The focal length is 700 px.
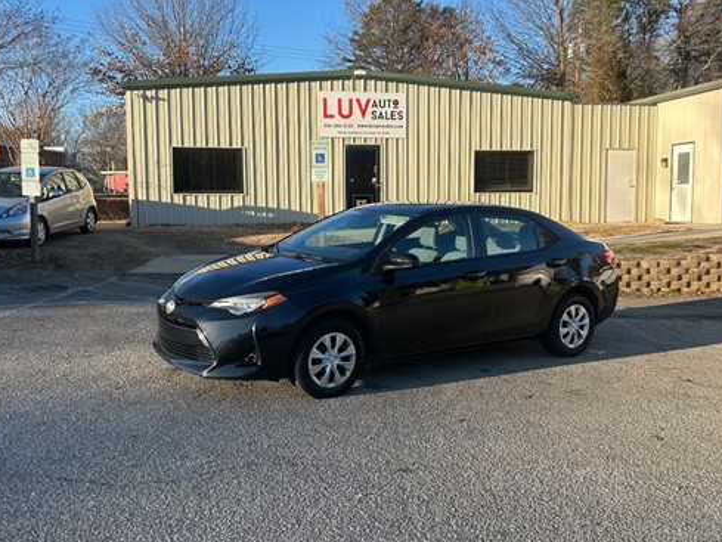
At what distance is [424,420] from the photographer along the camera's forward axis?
4.90 meters

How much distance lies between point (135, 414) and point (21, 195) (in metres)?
9.90

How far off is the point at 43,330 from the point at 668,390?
6185 millimetres

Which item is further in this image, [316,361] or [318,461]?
[316,361]

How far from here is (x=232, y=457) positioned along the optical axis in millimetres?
4193

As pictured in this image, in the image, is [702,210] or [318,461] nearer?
[318,461]

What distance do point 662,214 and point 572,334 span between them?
15.4m

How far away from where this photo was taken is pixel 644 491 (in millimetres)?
3819

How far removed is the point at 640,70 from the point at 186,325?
3714cm

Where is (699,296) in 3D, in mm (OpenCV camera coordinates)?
(5070, 375, 10558)

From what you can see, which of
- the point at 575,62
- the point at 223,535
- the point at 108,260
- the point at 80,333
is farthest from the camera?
the point at 575,62

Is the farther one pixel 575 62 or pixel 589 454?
pixel 575 62

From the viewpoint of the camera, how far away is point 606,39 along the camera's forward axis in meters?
33.2

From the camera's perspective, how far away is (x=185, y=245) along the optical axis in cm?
1475

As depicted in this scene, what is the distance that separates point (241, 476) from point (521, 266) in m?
3.46

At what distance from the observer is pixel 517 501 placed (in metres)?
3.67

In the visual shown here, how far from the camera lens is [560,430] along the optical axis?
475cm

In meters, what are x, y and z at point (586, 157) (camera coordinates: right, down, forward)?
(6.48, -3.26, 20.13)

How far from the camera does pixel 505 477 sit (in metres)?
3.96

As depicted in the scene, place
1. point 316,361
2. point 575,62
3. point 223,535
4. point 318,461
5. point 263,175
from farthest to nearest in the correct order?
point 575,62
point 263,175
point 316,361
point 318,461
point 223,535

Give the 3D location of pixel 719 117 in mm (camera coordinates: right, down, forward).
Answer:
(9079, -3888, 17737)

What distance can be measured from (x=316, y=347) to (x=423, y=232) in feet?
4.82

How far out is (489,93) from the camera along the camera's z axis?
63.3ft
